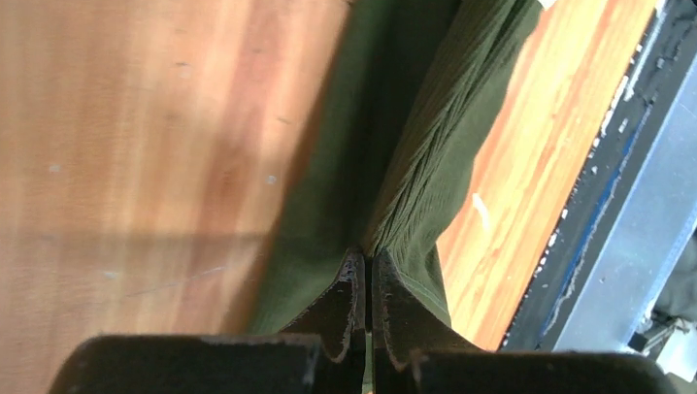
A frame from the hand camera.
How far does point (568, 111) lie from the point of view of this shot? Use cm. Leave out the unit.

25.8

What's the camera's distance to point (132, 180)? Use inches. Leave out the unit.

4.8

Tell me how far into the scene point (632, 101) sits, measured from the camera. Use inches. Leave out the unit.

12.4

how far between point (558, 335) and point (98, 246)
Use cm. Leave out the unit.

43.3

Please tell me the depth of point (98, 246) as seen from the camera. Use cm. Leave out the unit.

12.2

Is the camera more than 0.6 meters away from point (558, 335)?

No.

